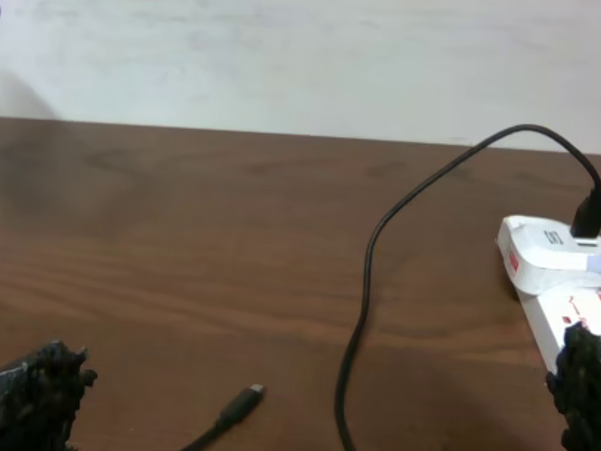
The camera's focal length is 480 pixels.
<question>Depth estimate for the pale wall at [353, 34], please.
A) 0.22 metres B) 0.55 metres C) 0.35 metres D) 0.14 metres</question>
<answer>B)</answer>
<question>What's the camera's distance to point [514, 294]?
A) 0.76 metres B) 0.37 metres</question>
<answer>B)</answer>
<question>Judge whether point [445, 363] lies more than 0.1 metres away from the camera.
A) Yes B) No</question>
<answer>A)</answer>
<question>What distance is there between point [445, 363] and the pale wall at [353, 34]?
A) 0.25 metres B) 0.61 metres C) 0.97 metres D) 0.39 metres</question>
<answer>D)</answer>
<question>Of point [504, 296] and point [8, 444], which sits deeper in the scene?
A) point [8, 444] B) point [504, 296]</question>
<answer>B)</answer>
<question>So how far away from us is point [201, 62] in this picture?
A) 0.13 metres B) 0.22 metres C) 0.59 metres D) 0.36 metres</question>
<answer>C)</answer>
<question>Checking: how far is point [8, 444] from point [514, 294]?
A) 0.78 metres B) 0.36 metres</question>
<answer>B)</answer>
